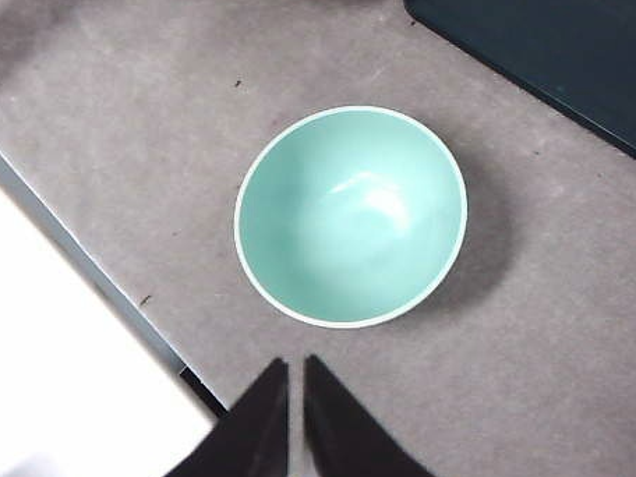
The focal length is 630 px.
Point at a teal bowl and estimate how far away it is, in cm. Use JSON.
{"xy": [352, 207], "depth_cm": 37.7}
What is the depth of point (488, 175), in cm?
36.3
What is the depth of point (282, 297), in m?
0.340
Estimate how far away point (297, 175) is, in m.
0.369
